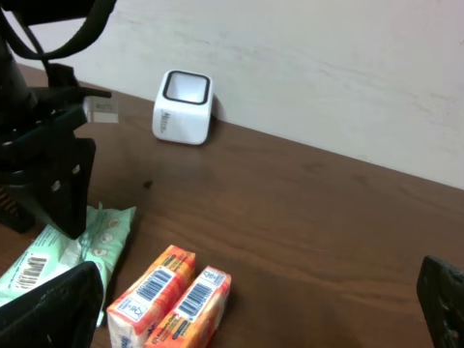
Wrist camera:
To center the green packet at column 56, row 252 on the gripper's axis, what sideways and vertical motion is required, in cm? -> left by 16.1 cm and down by 9.3 cm
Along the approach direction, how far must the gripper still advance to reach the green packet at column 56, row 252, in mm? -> 129 mm
